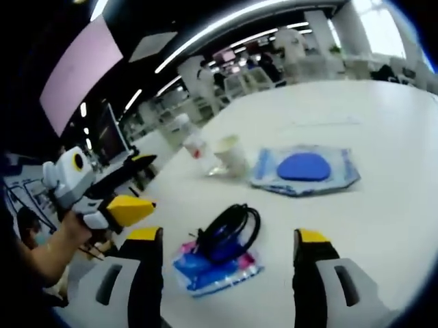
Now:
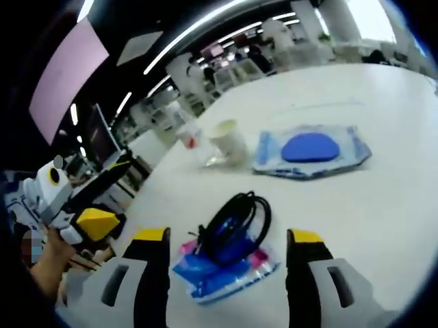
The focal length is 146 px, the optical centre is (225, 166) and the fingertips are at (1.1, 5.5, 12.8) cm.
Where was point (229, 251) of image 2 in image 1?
[222, 253]
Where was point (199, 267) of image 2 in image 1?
[196, 264]
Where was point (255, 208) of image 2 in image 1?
[247, 218]
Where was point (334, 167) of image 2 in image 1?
[323, 187]
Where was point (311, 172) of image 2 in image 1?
[301, 190]
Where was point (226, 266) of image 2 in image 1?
[218, 264]
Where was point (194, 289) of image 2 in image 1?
[189, 283]
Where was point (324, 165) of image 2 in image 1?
[315, 184]
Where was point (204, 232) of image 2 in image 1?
[202, 235]
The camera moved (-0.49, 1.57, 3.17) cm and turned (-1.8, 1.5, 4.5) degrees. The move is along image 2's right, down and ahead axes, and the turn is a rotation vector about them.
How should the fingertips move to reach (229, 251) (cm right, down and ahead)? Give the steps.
Same point in image 1: (222, 253)
Lens distortion: too large to triangulate
Estimated depth ~ 15.5 cm
Right of the camera ~ 0.5 cm
Down from the camera ~ 10.4 cm
Offset = (right, down, depth) - fingertips = (0.5, 10.4, 15.5) - (1.1, 5.5, 12.8) = (-0.6, 4.9, 2.7) cm
Between the fingers? no
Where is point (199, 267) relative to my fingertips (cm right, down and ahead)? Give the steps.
Same point in image 1: (196, 264)
Lens distortion: too large to triangulate
Estimated depth ~ 16.1 cm
Right of the camera ~ -3.6 cm
Down from the camera ~ 13.8 cm
Offset = (right, down, depth) - fingertips = (-3.6, 13.8, 16.1) - (1.1, 5.5, 12.8) = (-4.7, 8.3, 3.3) cm
Between the fingers? no
